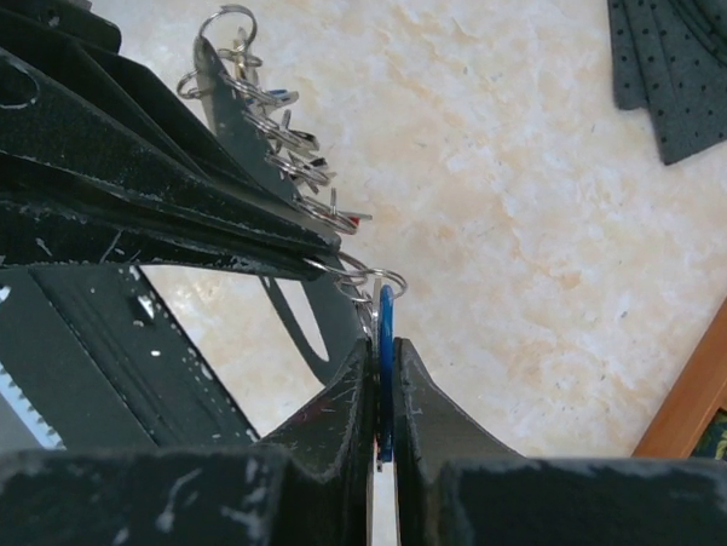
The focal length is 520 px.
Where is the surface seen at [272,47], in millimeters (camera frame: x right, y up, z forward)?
(-68, 169, 399)

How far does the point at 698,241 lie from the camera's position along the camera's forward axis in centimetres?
42.8

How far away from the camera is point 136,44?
1.290 feet

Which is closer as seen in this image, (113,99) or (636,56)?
(113,99)

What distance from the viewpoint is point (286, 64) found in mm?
400

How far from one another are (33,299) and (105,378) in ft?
0.25

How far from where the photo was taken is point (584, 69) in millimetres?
414

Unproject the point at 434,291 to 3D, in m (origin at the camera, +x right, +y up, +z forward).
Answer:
(0.057, -0.015, 0.416)

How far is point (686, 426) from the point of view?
1.297 feet

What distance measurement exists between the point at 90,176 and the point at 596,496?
0.11 m

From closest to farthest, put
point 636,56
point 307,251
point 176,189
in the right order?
point 176,189, point 307,251, point 636,56

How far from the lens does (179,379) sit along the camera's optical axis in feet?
1.33

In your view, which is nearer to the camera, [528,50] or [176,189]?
[176,189]

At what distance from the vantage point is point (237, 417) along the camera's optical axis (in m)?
0.41

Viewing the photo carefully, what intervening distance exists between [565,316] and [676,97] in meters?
0.20

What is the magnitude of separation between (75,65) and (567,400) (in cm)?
41.4

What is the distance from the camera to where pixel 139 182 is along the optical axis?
11.3cm

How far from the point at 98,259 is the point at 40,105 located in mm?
33

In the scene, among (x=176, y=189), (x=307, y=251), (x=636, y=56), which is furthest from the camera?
(x=636, y=56)

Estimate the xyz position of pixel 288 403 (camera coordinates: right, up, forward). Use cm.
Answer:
(-5.8, -10.2, 41.3)

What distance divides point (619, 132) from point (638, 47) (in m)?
0.07

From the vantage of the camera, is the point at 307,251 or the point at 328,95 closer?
the point at 307,251

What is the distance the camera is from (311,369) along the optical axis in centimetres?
41.2
